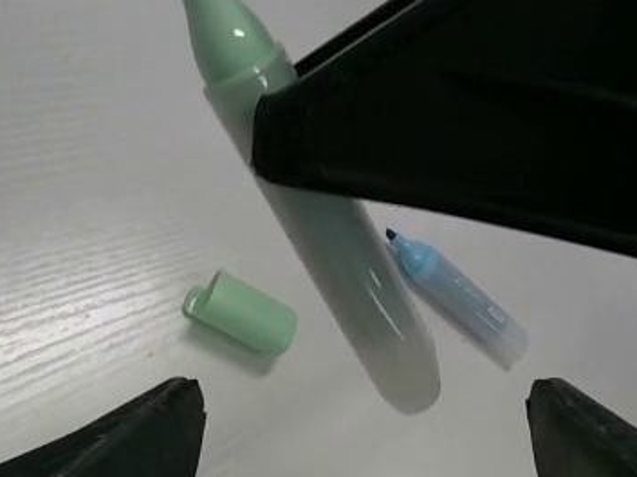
Prompt: Left/right offset of the green marker at pixel 239,58 with respect to the end effector?
Response: left: 0.8 inches

Prompt: Could you tell me how far to the left or right the blue marker at pixel 441,280 is from the fingers?
Response: right: 1.3 inches

Prompt: Would the gripper still be short of the blue marker at pixel 441,280 after advancing 13 inches in the direction it points? Yes or no?
Response: no

